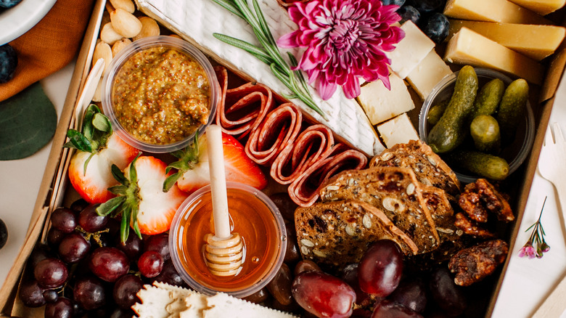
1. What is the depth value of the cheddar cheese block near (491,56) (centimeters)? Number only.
38.0
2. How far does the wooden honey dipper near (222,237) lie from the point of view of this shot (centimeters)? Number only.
35.9
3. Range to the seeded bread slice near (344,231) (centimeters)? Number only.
37.6
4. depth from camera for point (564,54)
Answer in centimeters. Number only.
37.0
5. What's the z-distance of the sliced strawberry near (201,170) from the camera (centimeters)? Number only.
37.8
